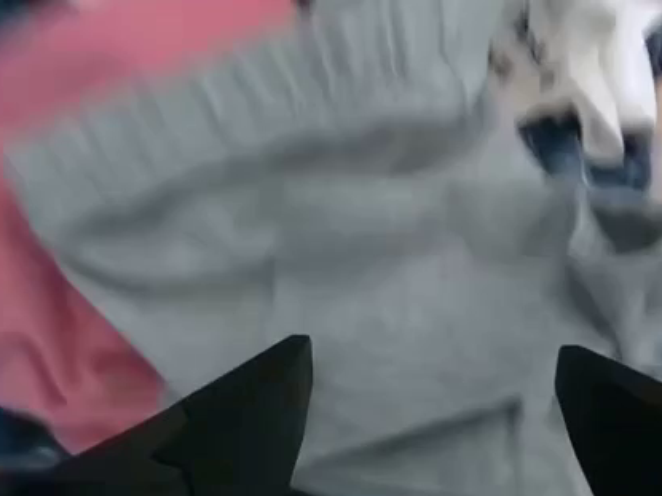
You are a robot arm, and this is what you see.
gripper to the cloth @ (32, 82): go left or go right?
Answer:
left
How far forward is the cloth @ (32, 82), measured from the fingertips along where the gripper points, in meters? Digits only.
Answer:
0.044
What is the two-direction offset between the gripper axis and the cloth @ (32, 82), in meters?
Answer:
left by 0.099, then up by 0.059
